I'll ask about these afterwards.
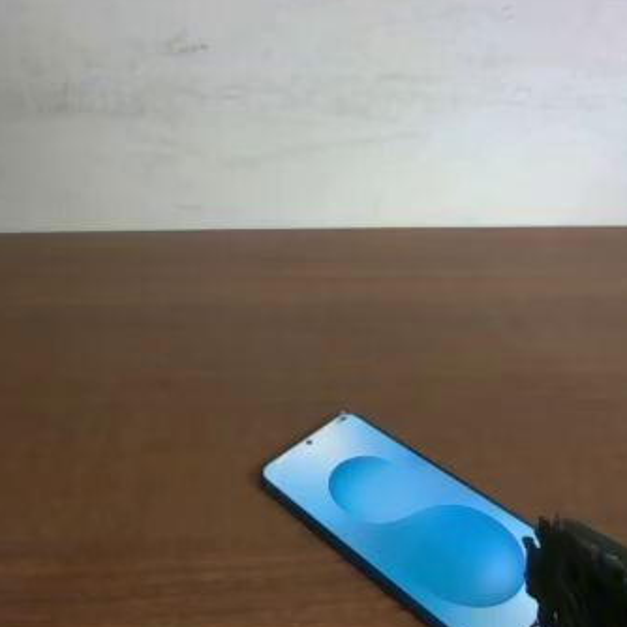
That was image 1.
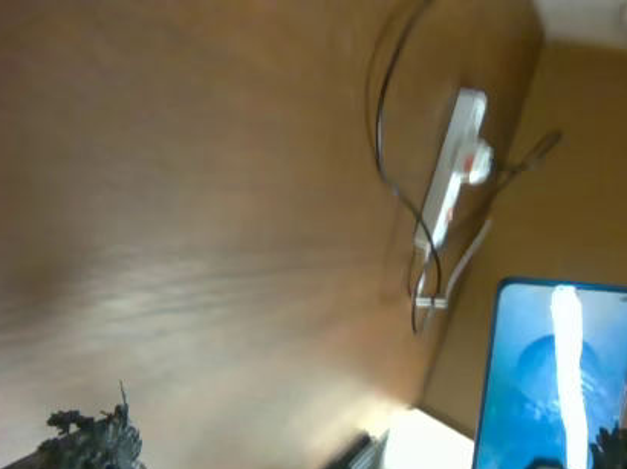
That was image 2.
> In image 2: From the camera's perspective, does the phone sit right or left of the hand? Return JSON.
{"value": "right"}
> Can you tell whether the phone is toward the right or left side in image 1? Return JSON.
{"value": "right"}
